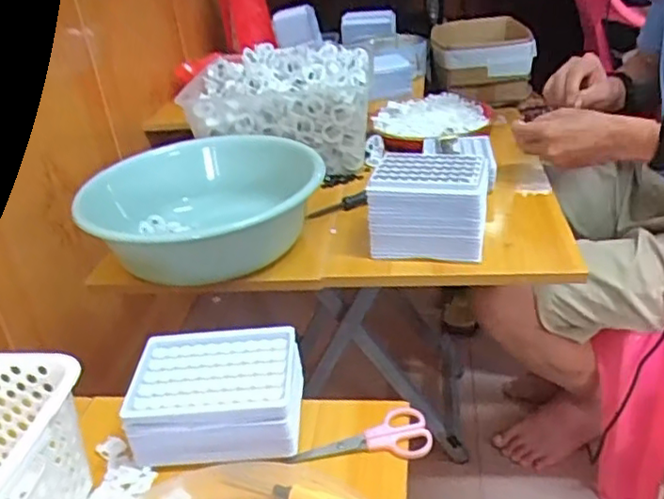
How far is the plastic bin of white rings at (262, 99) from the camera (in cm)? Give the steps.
Opposite edges: (176, 103), (368, 103)
Real span ≈ 29.9 cm
Span in the image = 368 - 176 = 192 px
Focal length ≈ 640 px
Depth = focal length * real span / span in the image = 640 * 29.9 / 192 = 99.7 cm
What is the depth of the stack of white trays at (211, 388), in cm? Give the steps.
Opposite edges: (124, 396), (302, 396)
Real span ≈ 14.9 cm
Span in the image = 302 - 124 = 178 px
Depth = focal length * real span / span in the image = 640 * 14.9 / 178 = 53.6 cm
